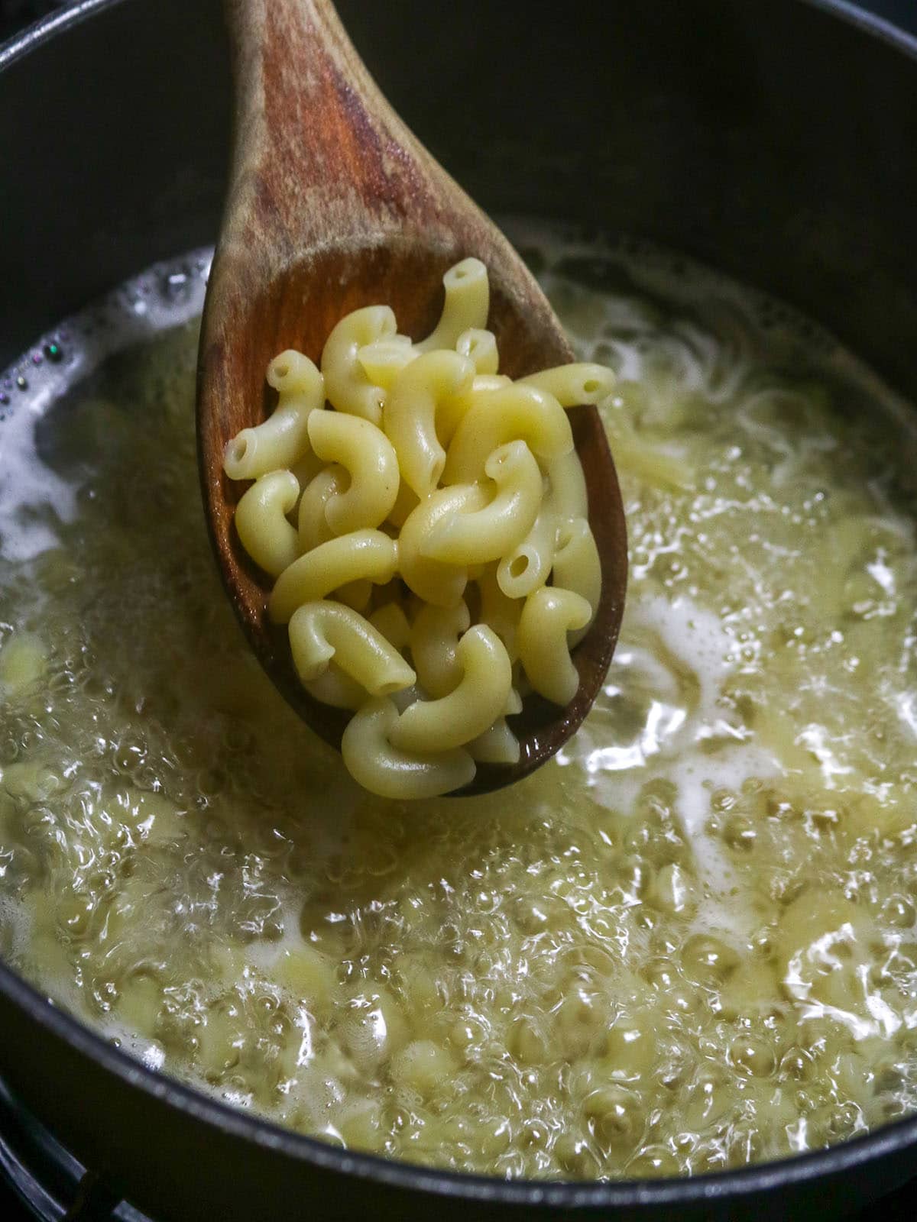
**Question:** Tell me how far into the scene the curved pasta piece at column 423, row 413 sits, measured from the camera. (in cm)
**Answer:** 29.9

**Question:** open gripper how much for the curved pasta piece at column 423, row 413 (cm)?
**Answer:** 0.8

